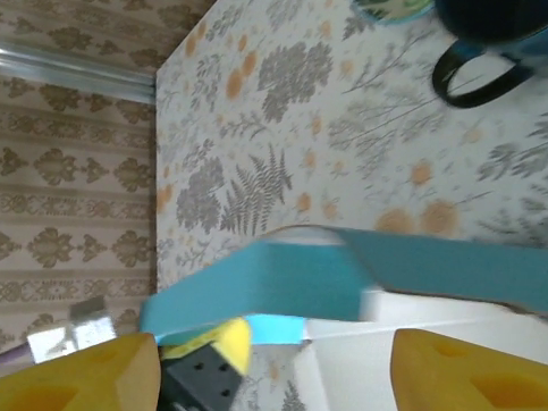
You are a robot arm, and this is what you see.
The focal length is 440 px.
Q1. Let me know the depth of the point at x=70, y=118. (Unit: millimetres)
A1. The depth is 800 mm.

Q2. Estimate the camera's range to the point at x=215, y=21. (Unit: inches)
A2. Estimated at 25.2 in.

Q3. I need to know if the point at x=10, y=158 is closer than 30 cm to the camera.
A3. Nope

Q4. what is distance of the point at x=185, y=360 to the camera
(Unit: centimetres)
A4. Roughly 29.6 cm.

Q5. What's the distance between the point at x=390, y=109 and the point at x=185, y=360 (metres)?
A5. My estimate is 0.248 m.

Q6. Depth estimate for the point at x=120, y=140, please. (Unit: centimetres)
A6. It's 84.8 cm away.

